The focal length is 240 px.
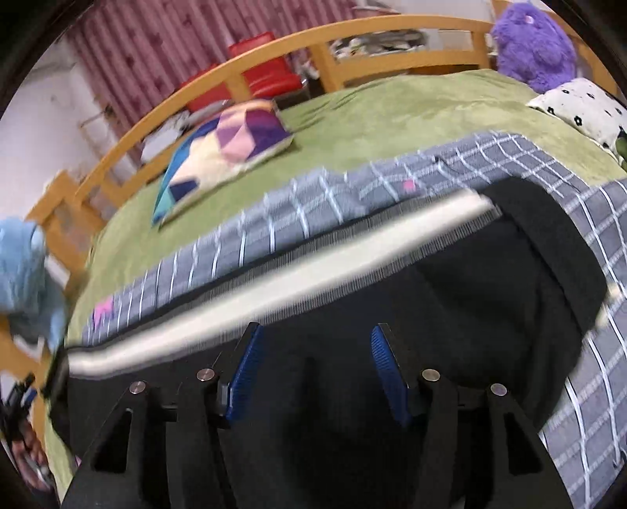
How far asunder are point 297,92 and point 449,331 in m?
1.51

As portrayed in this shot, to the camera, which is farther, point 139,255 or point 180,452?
point 139,255

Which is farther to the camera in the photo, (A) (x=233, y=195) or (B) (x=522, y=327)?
(A) (x=233, y=195)

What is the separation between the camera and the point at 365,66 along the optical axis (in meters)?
0.57

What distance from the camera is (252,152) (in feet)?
1.40

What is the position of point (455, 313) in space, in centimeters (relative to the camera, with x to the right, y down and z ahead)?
(9.4, 3.2, 14.5)

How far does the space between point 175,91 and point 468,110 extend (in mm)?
2102

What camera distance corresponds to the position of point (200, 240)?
33.5 centimetres

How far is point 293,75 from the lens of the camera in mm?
1193

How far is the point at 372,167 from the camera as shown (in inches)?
11.83

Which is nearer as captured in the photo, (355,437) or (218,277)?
(355,437)

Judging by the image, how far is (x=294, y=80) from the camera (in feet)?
3.77

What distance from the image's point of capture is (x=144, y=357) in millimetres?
224

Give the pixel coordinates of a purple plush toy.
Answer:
[529, 43]

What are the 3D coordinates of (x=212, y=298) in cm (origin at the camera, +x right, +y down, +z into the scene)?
(-10.8, 3.2, 23.1)

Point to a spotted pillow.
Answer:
(580, 110)

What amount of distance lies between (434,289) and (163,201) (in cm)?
52.4

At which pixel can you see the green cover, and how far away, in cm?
(392, 110), 43.8 cm

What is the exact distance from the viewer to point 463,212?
15.8 cm

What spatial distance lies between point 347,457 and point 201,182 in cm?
49.7

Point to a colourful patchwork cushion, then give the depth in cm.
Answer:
[223, 149], 42.7 cm
